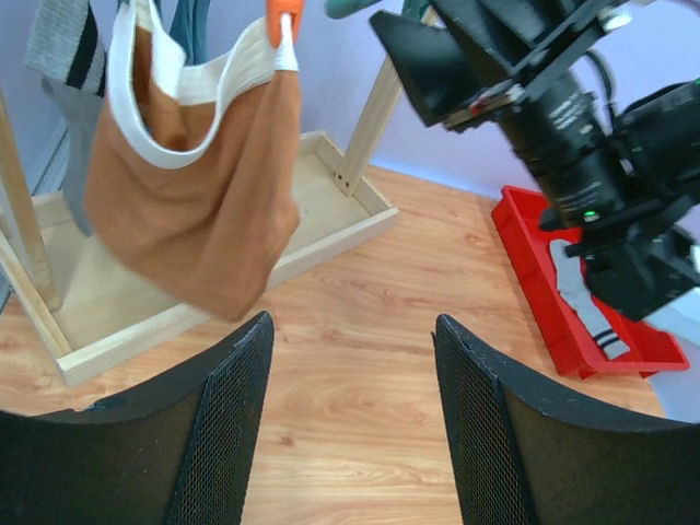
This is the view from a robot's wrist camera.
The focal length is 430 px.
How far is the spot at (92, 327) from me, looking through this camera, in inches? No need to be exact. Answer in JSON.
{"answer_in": 20}
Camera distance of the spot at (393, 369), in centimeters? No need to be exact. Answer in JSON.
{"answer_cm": 66}
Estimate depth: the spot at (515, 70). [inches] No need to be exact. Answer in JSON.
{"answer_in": 9}
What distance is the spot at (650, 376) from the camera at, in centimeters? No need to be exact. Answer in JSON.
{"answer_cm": 88}
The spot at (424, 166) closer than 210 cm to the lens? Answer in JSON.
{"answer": true}
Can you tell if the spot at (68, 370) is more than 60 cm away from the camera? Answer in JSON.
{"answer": false}
